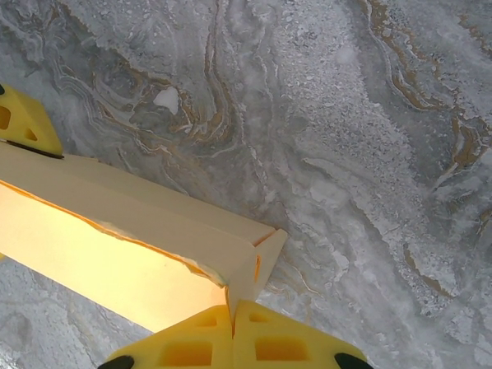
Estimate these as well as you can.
Q1. How far does the hand need to go straight ahead to be even with the paper box @ (152,253), in cm? Just the number.
A1. 2.6

Q2. How far should the fingers shift up or down, in the wrist frame, to be in line with the paper box @ (152,253), in cm? Just the number. Count down as positive.
A2. -0.5

Q3. Need the left-right offset of the paper box @ (152,253) wrt the fingertips. Measure in cm. Just the number. Positive means right.
A3. -2.9

